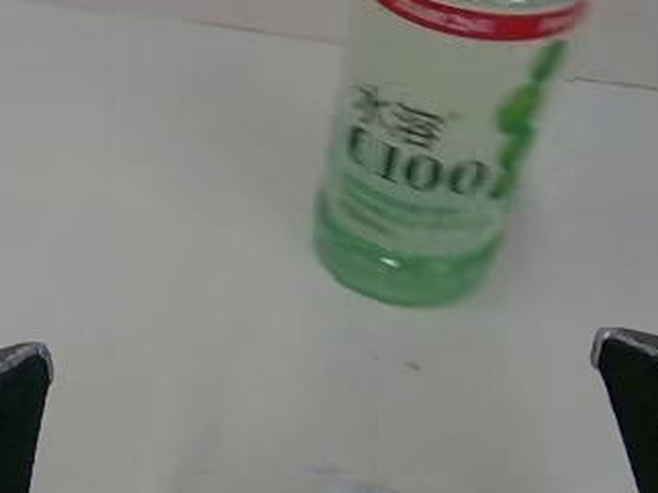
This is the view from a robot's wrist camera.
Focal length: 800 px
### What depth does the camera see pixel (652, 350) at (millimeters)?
94 millimeters

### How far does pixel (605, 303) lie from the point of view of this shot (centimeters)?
27.7 centimeters

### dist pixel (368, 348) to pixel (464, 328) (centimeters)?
3.4 centimeters

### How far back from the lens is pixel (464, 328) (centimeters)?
26.1 centimeters

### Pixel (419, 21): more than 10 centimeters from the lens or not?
yes

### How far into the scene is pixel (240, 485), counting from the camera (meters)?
0.206 meters

